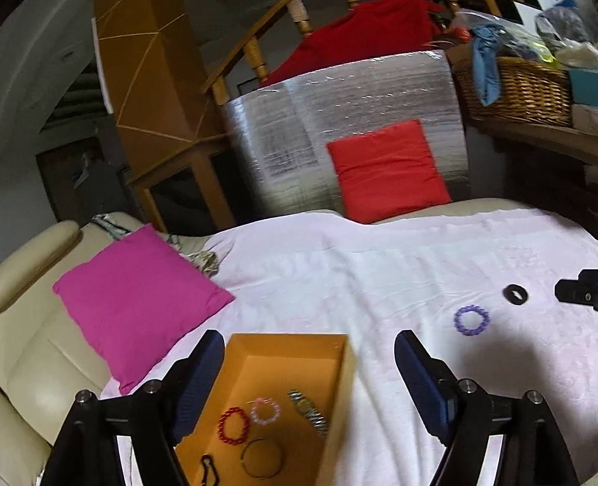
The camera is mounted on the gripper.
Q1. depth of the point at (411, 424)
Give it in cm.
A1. 23.5 cm

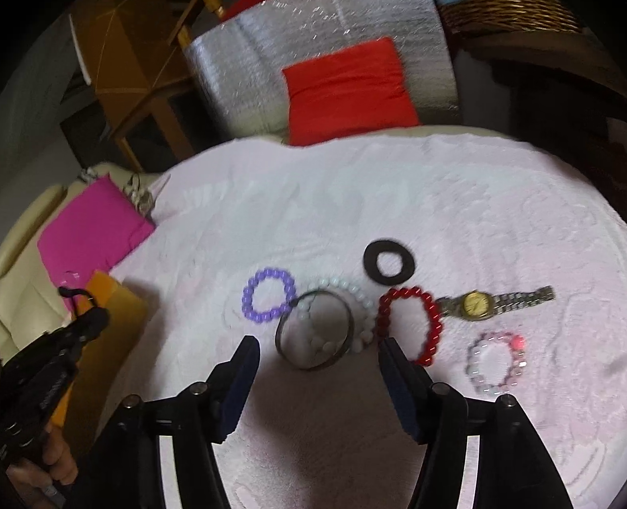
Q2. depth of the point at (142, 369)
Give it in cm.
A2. 21.0 cm

